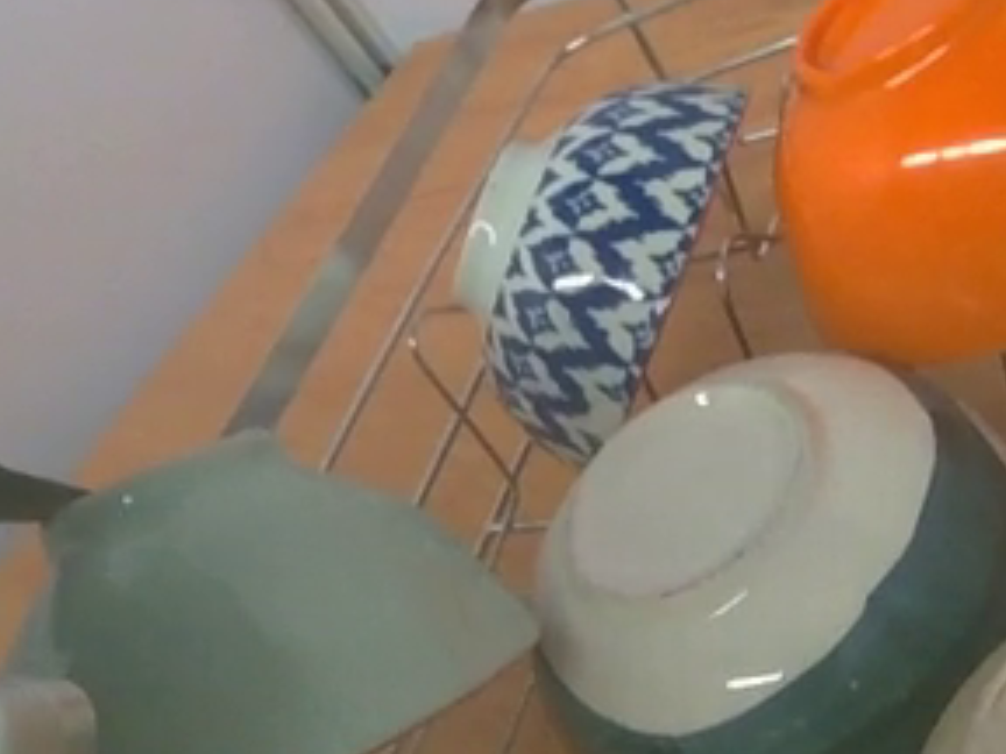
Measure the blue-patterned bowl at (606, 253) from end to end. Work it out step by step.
True size: about 9.0 cm
Endpoints: (513, 413), (639, 87)
Size in the image = sqrt((639 - 513)^2 + (413 - 87)^2) = 350 px
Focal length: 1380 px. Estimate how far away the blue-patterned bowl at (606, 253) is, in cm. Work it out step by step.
Depth = focal length * true size / size in the image = 1380 * 9.0 / 350 = 35.5 cm
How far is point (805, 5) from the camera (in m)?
0.568
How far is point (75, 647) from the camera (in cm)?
25.1
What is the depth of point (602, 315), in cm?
33.8
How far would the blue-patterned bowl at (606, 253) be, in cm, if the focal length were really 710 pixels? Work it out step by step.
Depth = focal length * true size / size in the image = 710 * 9.0 / 350 = 18.3 cm
